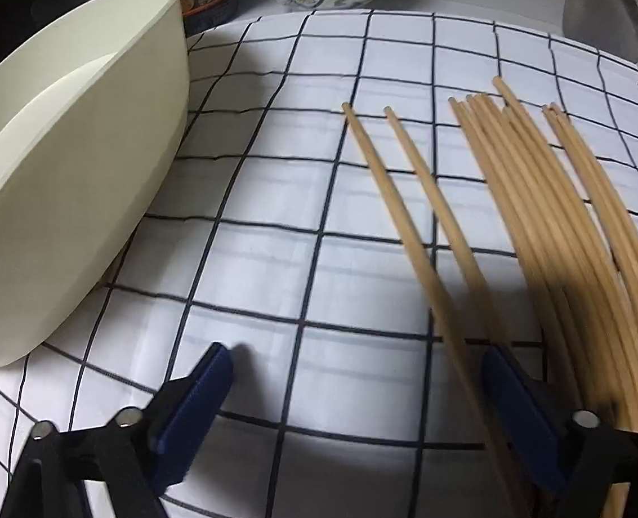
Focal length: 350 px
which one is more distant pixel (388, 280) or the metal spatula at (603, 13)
metal spatula at (603, 13)
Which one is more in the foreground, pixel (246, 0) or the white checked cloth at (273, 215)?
white checked cloth at (273, 215)
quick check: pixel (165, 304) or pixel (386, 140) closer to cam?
pixel (165, 304)
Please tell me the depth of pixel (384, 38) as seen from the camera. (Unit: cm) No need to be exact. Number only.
20
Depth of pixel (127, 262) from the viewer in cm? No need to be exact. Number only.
15
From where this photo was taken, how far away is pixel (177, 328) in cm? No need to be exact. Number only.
13
